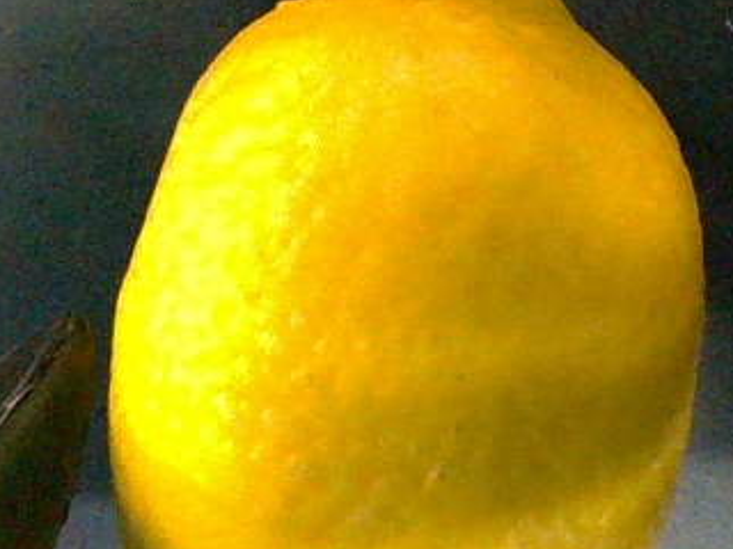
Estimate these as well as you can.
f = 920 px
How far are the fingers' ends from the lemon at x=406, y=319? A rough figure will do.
0.03 meters
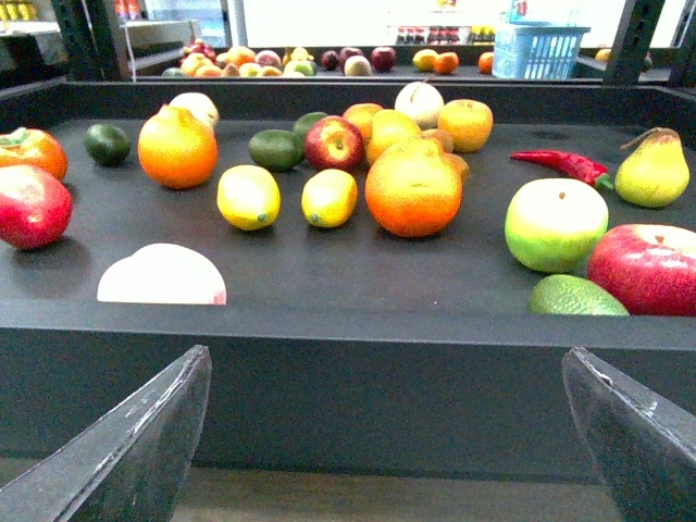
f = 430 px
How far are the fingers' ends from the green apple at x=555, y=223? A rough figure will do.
0.29 meters
